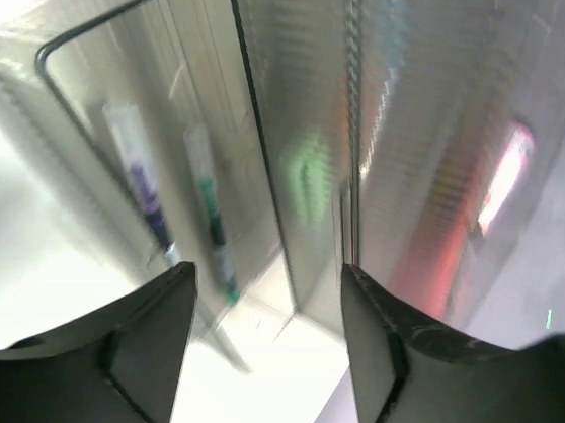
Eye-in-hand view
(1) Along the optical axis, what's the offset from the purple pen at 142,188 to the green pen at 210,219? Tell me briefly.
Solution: The green pen at 210,219 is 1.7 inches farther back.
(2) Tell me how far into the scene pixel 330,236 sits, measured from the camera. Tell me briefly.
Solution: It's about 8.4 inches away.
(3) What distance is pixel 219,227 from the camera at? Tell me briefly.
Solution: Maybe 10.5 inches.
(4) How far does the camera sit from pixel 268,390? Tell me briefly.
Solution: 17.6 inches or so.
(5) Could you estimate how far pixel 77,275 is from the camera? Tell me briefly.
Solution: Approximately 7.9 inches.
